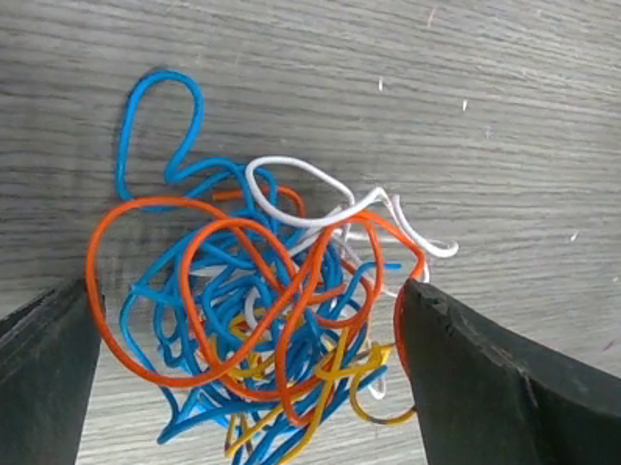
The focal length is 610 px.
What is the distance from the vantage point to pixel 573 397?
0.08m

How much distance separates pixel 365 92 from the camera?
16.9 centimetres

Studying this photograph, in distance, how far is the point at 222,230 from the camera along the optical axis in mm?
146

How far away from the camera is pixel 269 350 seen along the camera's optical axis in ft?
0.49

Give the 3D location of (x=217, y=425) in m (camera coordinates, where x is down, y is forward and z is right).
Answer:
(0.061, 0.192, -0.029)

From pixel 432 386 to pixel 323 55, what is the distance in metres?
0.09

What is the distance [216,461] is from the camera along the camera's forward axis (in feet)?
0.65

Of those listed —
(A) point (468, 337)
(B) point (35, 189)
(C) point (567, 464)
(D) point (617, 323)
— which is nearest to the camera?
(C) point (567, 464)

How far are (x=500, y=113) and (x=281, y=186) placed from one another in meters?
0.08

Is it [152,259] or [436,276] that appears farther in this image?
[436,276]

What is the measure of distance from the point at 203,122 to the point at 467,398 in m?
0.09

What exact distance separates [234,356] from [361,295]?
0.06m

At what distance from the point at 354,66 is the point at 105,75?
0.219 ft

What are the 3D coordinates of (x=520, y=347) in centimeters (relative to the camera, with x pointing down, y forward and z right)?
(1.9, 10.4, 3.4)

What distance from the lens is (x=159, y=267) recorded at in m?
0.15

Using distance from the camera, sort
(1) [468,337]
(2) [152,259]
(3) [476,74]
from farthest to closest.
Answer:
(3) [476,74] > (2) [152,259] > (1) [468,337]

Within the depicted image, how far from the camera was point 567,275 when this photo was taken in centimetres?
26.2

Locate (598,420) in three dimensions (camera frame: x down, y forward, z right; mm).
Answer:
(20, 68, 31)

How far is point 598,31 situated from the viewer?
0.21 metres

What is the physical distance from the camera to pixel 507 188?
0.22m

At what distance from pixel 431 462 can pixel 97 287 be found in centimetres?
8.5

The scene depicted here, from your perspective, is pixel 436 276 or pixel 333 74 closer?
pixel 333 74

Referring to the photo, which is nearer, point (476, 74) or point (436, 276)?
point (476, 74)
